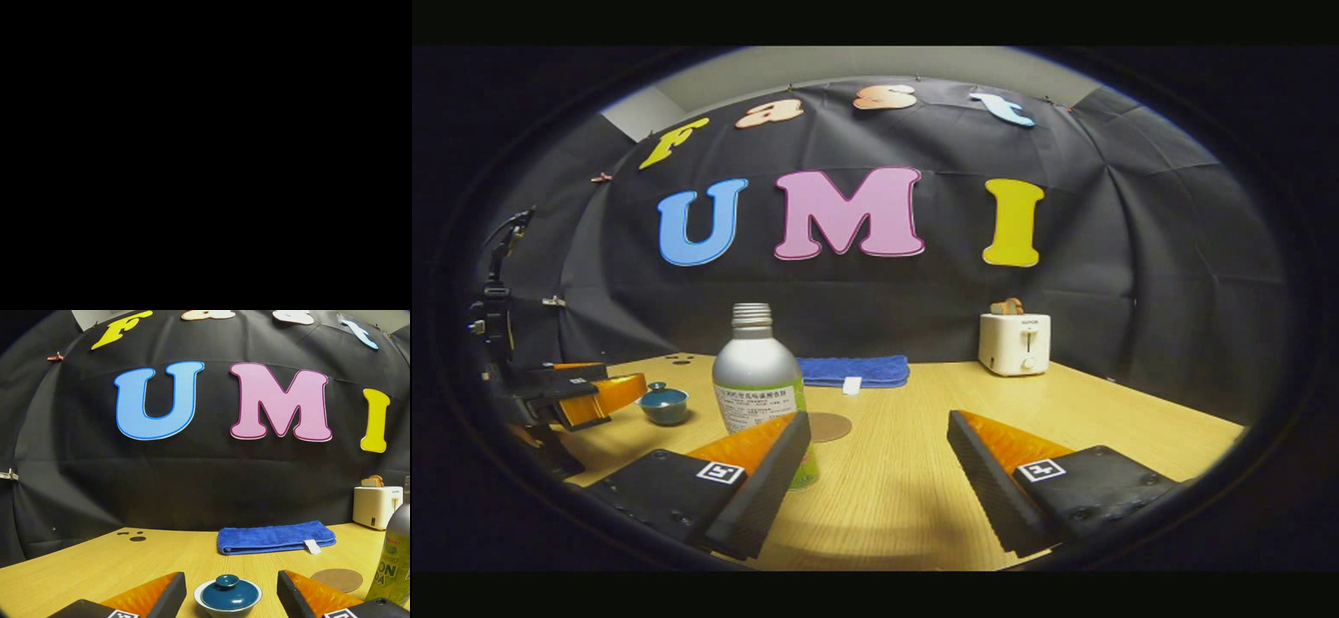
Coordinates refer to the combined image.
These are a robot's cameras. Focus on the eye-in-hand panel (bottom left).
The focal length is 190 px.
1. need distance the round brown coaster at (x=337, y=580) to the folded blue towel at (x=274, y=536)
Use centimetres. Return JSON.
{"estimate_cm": 26.9}
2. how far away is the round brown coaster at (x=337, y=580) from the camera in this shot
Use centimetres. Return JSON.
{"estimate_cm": 19.4}
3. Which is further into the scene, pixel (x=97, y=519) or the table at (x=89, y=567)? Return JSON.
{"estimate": "pixel (x=97, y=519)"}
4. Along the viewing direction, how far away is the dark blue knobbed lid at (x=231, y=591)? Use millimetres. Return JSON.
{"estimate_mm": 155}
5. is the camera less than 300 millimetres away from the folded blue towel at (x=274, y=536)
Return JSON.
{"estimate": false}
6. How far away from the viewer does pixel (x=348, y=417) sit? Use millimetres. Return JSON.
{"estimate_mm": 541}
